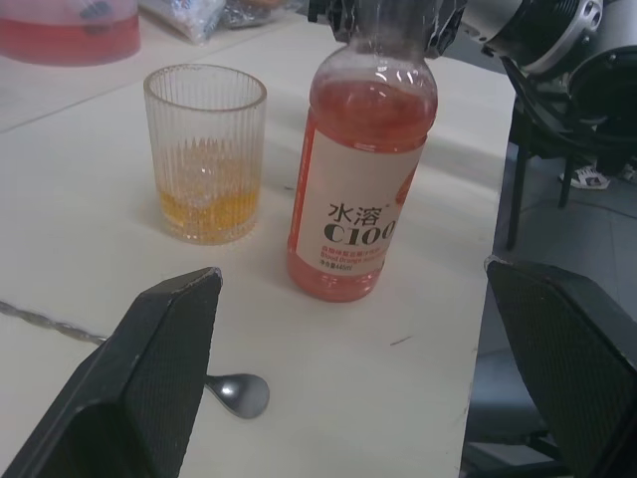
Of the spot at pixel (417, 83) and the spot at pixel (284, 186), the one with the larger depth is the spot at pixel (284, 186).
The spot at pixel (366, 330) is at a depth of 22 cm.
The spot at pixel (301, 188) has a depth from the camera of 20 cm.
